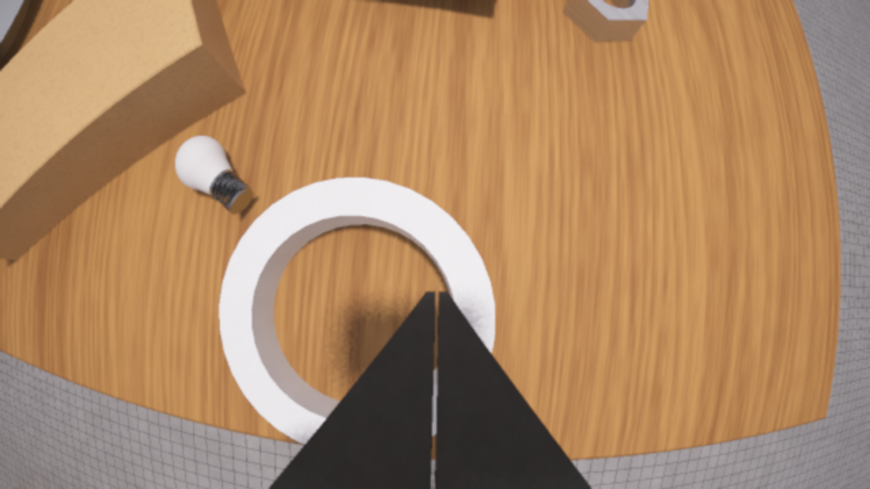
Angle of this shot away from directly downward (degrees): 5°
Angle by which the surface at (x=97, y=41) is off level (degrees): 0°
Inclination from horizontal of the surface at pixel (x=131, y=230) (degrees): 0°
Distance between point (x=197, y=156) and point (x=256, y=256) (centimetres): 5 cm
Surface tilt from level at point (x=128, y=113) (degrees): 90°
